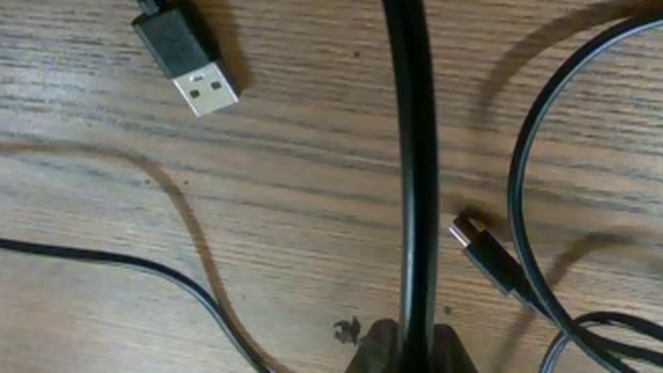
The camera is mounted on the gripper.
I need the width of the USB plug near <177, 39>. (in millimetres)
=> approx. 14 millimetres
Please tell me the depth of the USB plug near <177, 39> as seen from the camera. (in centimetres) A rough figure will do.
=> approx. 16 centimetres
